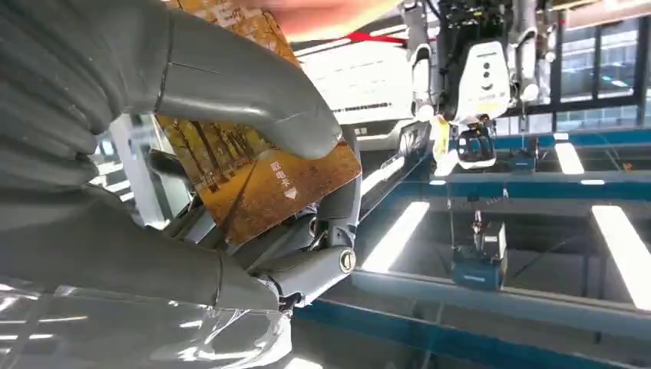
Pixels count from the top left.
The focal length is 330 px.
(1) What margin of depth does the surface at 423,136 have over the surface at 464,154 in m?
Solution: 3.50
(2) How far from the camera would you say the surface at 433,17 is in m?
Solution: 1.72
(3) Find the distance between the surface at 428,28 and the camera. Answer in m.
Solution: 1.74
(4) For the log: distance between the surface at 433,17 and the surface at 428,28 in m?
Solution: 0.06
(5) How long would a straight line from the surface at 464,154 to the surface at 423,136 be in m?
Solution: 3.64
